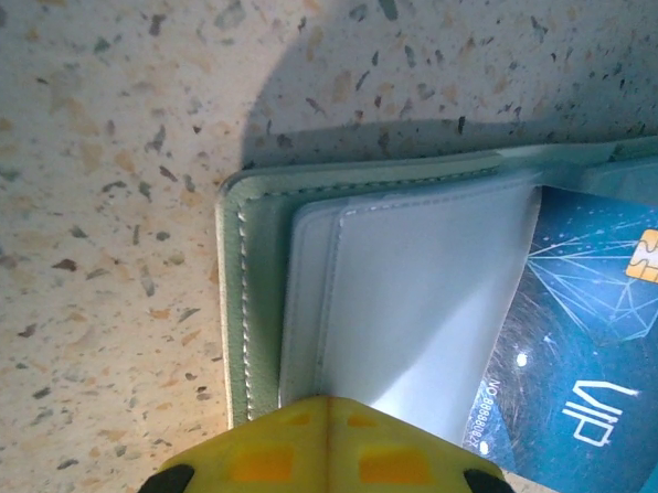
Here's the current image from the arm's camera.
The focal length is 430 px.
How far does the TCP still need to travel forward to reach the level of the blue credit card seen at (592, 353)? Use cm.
It's 1.4 centimeters.
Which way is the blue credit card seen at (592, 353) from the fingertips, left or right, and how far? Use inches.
That's 2.5 inches right.
